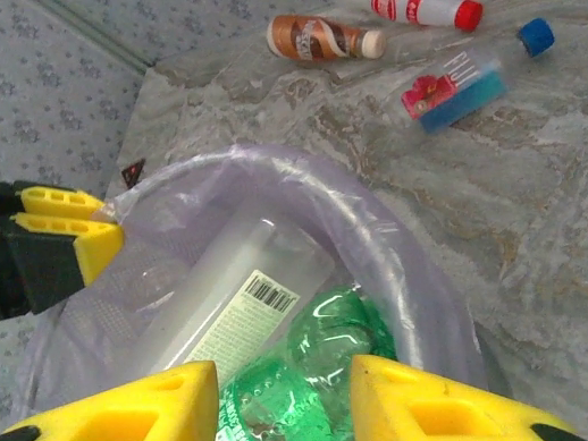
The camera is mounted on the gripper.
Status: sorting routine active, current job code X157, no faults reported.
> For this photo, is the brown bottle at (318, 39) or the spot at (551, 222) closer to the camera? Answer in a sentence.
Of the spot at (551, 222) and the brown bottle at (318, 39), the one nearer the lens is the spot at (551, 222).
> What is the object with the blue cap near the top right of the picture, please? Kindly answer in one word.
Bottle
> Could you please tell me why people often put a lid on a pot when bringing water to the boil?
A lid traps heat and steam, so the water boils sooner and less energy is used.
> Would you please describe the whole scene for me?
A lined bin holding a cloudy white container and a clear green bottle sits on a grey, marble-patterned surface. Several other bottles lie on that surface beyond the bin, and a patterned wall or covering is visible at the left. Yellow and black gripper parts show at the edges of the view.
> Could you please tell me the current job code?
The current job code is X157.
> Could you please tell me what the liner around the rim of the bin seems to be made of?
It seems to be made of thin, translucent plastic.
